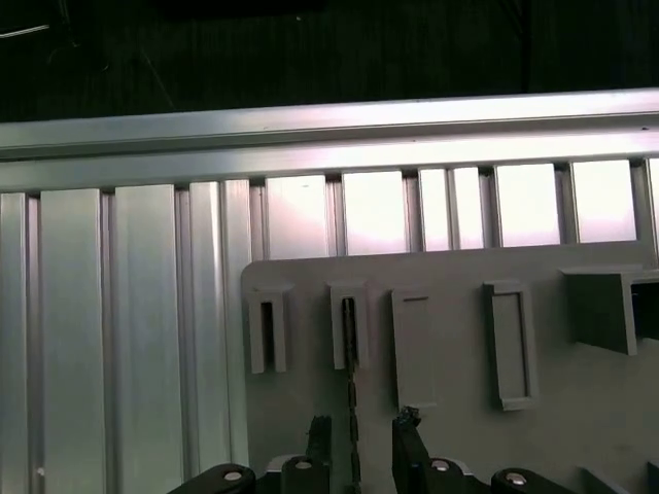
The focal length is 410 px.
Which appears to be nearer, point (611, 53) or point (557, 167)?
point (557, 167)

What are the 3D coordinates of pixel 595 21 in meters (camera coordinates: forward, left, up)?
(1.033, -0.685, 0.593)

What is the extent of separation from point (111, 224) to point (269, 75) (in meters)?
0.906

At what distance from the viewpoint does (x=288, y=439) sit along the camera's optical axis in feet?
0.651

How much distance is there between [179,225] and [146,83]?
38.24 inches

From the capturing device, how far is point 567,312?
0.201 meters

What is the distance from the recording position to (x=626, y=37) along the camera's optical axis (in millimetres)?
1031

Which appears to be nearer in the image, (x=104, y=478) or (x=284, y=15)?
(x=104, y=478)

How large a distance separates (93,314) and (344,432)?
0.140 meters

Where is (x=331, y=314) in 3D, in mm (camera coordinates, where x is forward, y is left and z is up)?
(201, -1, -30)

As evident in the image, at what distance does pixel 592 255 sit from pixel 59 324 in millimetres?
273

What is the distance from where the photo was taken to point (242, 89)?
1.007m

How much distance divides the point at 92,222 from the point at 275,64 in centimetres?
92.1

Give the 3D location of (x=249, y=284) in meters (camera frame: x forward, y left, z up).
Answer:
(0.203, 0.039, -0.016)

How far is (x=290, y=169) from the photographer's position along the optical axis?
21.0cm

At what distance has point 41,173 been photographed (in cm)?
21.1

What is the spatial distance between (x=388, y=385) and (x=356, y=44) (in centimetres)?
100.5

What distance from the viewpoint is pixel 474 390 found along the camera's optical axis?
0.199 m

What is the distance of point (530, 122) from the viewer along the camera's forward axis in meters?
0.212

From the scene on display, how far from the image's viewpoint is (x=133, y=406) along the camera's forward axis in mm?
205

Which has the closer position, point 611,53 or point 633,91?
point 633,91
